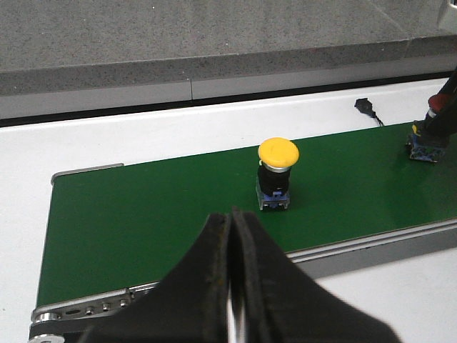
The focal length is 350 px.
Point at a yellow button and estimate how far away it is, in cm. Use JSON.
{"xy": [278, 151], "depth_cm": 31.6}
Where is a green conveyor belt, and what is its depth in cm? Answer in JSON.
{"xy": [124, 223], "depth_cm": 35.5}
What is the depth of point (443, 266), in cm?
40.1
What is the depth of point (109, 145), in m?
0.53
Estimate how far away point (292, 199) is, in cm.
37.9
